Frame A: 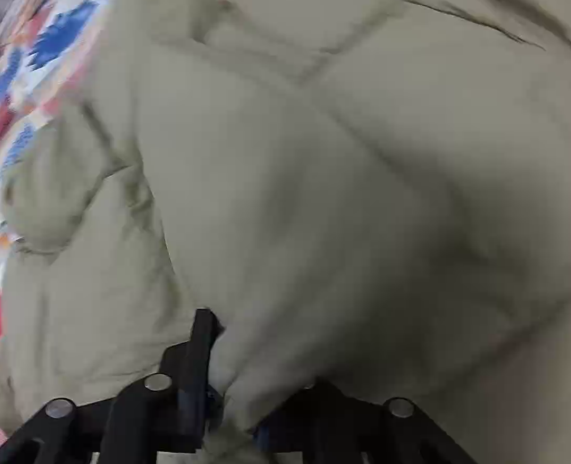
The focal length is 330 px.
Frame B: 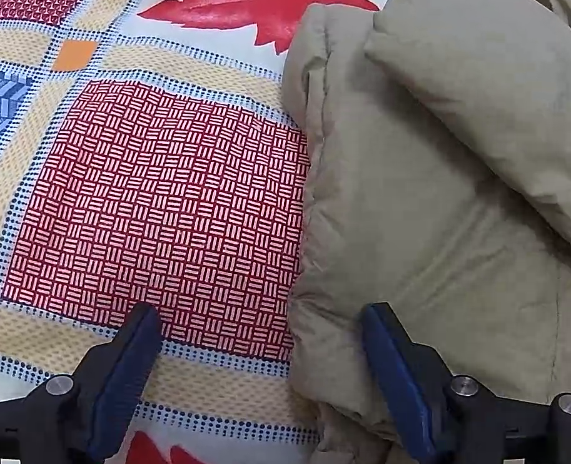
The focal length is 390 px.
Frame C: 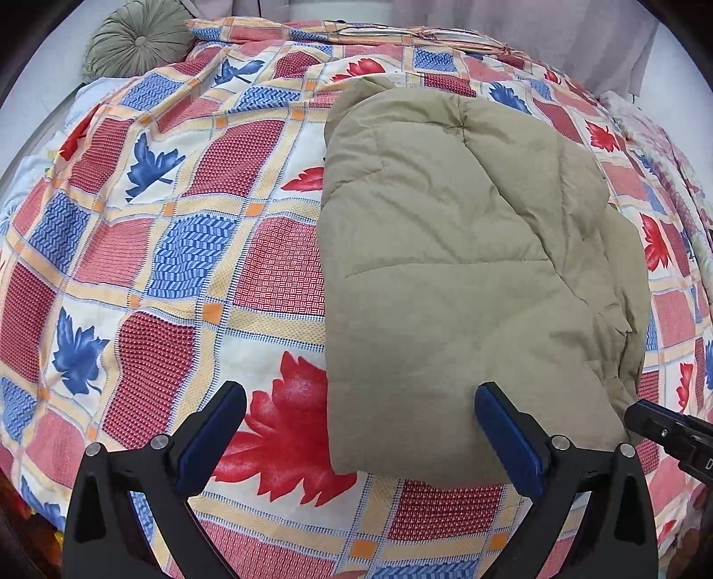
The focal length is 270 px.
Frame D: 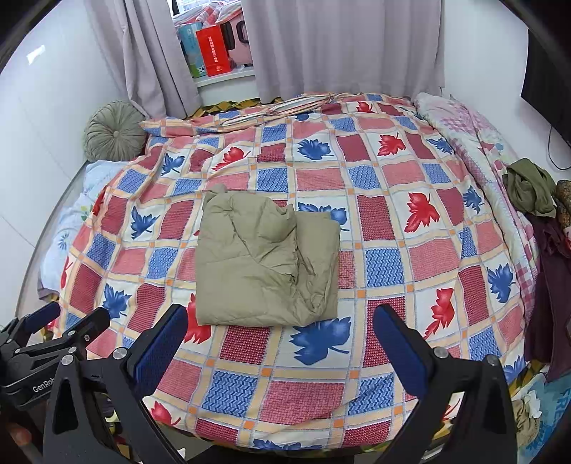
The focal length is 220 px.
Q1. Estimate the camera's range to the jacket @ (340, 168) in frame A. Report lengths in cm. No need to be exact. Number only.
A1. 10

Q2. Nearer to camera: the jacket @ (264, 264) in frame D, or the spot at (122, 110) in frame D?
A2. jacket @ (264, 264) in frame D

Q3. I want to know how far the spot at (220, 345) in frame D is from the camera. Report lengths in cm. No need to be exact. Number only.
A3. 44

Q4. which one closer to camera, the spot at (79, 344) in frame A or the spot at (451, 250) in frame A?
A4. spot at (451, 250) in frame A

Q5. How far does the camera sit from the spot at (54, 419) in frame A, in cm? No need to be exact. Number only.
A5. 5

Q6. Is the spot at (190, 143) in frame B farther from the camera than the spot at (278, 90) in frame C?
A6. No.

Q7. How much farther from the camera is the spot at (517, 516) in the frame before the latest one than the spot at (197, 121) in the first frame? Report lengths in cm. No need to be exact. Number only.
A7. 5

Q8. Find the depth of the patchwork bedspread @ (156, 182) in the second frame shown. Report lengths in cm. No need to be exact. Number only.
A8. 13

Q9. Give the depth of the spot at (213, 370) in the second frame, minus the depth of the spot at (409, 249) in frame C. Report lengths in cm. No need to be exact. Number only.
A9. -4

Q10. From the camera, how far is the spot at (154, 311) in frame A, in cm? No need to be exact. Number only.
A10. 13

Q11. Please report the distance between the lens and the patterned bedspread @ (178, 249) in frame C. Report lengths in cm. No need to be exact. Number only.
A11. 25

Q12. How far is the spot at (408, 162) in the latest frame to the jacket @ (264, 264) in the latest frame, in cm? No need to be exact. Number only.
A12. 61

